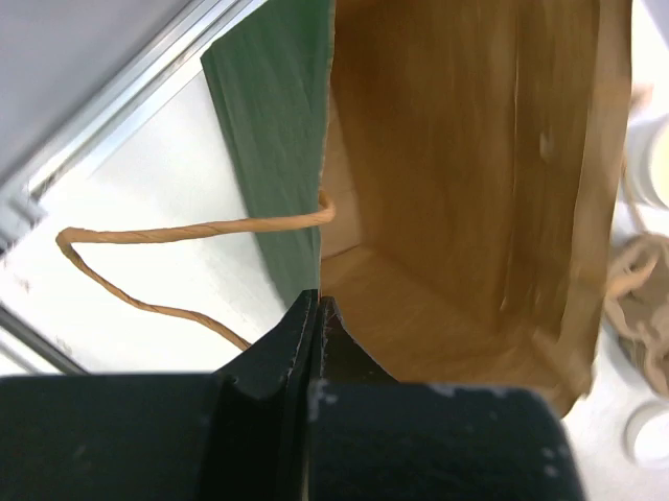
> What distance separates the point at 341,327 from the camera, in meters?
roughly 0.108 m
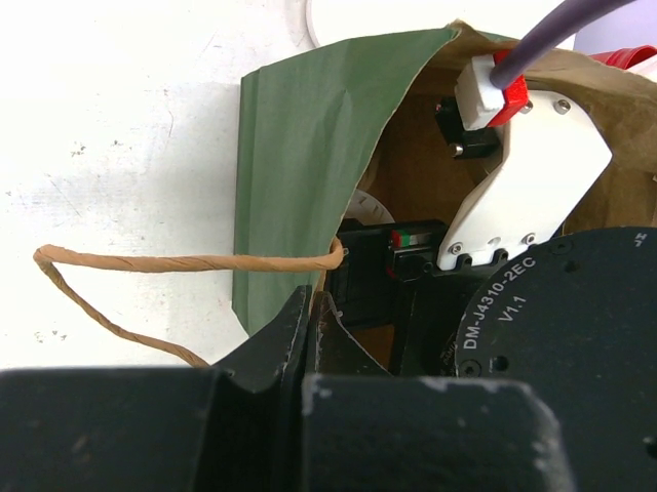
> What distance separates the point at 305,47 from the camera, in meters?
roughly 0.376 m
